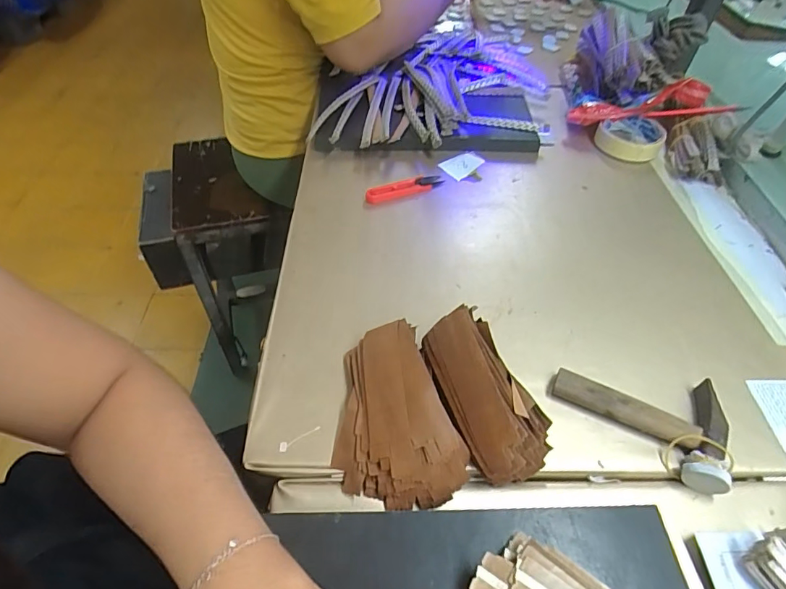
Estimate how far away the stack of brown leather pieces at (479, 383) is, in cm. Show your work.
Edge pixels: (435, 323), (534, 475)
Physical size ≈ 14.5 cm
Size in pixels = sqrt((534 - 435)^2 + (475 - 323)^2) = 181 px
Focal length ≈ 460 px
Depth = focal length * physical size / size in pixels = 460 * 14.5 / 181 = 36.9 cm
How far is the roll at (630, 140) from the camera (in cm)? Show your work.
Edge pixels: (593, 139), (666, 139)
Physical size ≈ 10.0 cm
Size in pixels = 666 - 593 = 73 px
Depth = focal length * physical size / size in pixels = 460 * 10.0 / 73 = 63.0 cm
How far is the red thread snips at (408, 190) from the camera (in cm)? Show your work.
Edge pixels: (364, 198), (443, 178)
Physical size ≈ 9.9 cm
Size in pixels = sqrt((443 - 364)^2 + (198 - 178)^2) = 81 px
Depth = focal length * physical size / size in pixels = 460 * 9.9 / 81 = 56.2 cm
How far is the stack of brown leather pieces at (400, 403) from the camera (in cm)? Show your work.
Edge pixels: (400, 319), (400, 509)
Physical size ≈ 14.8 cm
Size in pixels = 509 - 319 = 190 px
Depth = focal length * physical size / size in pixels = 460 * 14.8 / 190 = 35.8 cm
